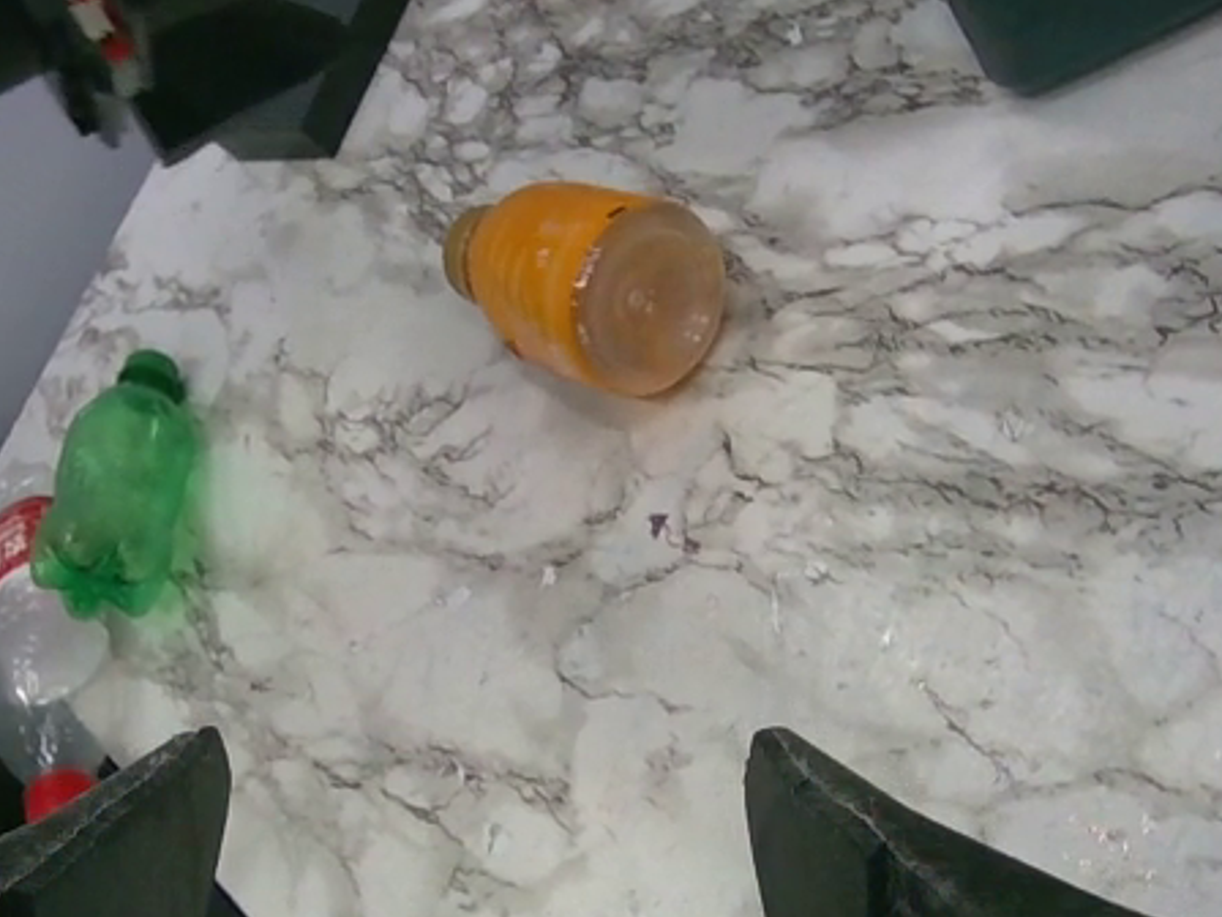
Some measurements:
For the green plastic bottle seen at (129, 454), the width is 0.060 metres.
